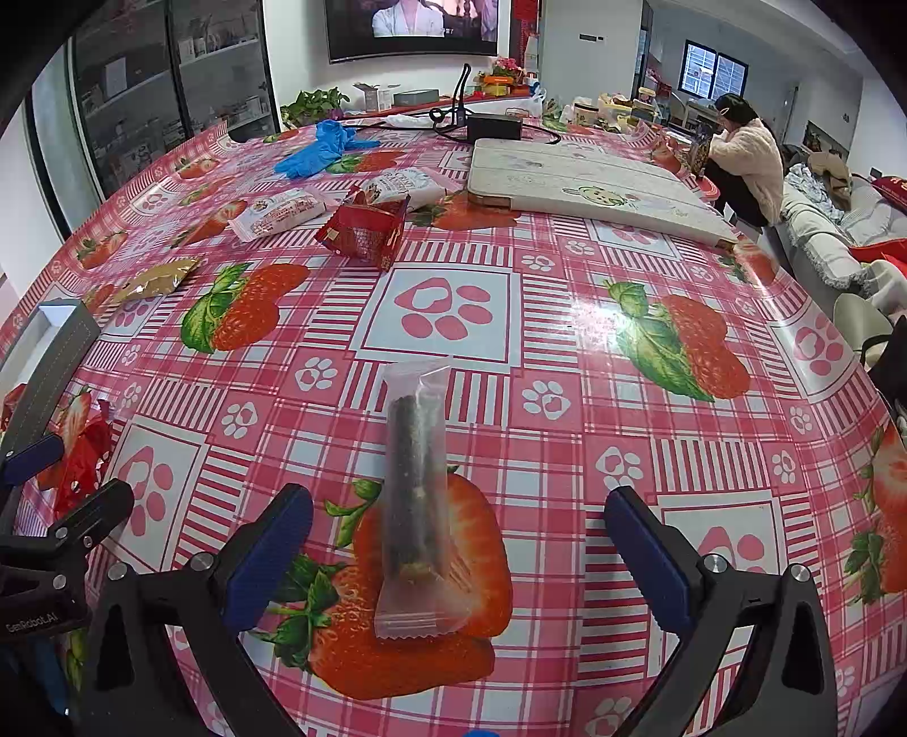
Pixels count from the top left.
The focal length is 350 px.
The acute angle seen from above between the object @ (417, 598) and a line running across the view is 88°.
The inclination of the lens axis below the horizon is 52°.
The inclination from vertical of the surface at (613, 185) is 89°.
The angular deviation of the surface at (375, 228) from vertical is 36°.
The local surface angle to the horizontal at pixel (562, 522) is 0°.
